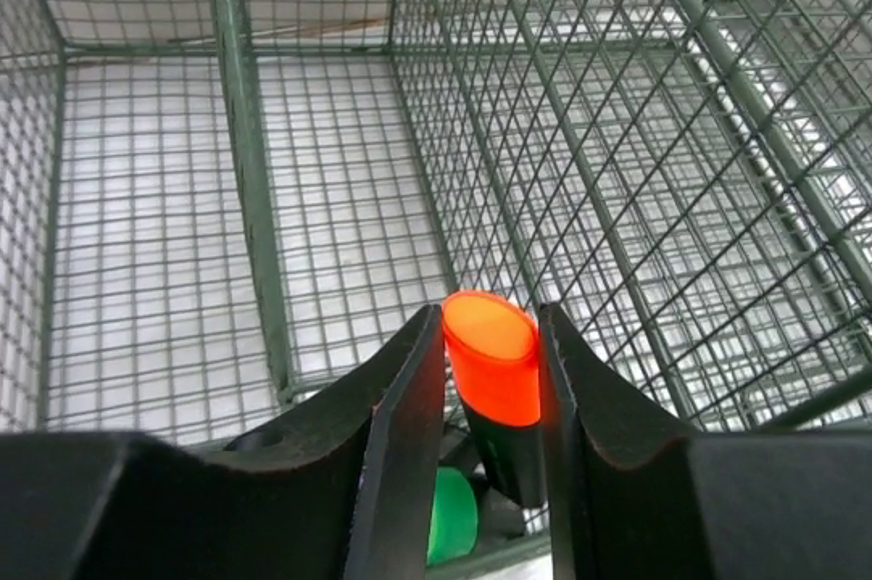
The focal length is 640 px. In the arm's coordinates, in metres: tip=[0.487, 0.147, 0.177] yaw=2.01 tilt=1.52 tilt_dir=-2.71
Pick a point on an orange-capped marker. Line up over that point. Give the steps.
Orange-capped marker: at (494, 361)
Going straight down, the gripper lands at: (493, 318)
Gap right in the image ≈ -0.001 m
Gap up in the image ≈ -0.015 m
Image right, in the arm's axes = (cos(yaw), sin(yaw)) = (cos(2.01), sin(2.01)) = (-0.425, 0.905)
Image up, in the arm's axes = (-sin(yaw), cos(yaw)) = (-0.905, -0.425)
Move = gap right · image right + gap up · image up = -0.001 · (-0.425, 0.905) + (-0.015) · (-0.905, -0.425) = (0.014, 0.005) m
Goal = tip + move = (0.487, 0.147) + (0.014, 0.005) = (0.501, 0.152) m
Distance to move = √(0.014² + 0.005²) = 0.015 m
Already lined up (within 0.02 m)? 0.015 < 0.02, so yes
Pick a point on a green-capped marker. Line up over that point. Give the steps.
Green-capped marker: at (452, 514)
Going straight down, the gripper lands at: (493, 318)
Gap right in the image ≈ -0.003 m
Gap up in the image ≈ -0.033 m
Image right, in the arm's axes = (cos(yaw), sin(yaw)) = (cos(2.01), sin(2.01)) = (-0.425, 0.905)
Image up, in the arm's axes = (-sin(yaw), cos(yaw)) = (-0.905, -0.425)
Move = gap right · image right + gap up · image up = -0.003 · (-0.425, 0.905) + (-0.033) · (-0.905, -0.425) = (0.031, 0.011) m
Goal = tip + move = (0.487, 0.147) + (0.031, 0.011) = (0.518, 0.158) m
Distance to move = √(0.031² + 0.011²) = 0.033 m
Already lined up (within 0.02 m)? 0.033 ≥ 0.02, so no
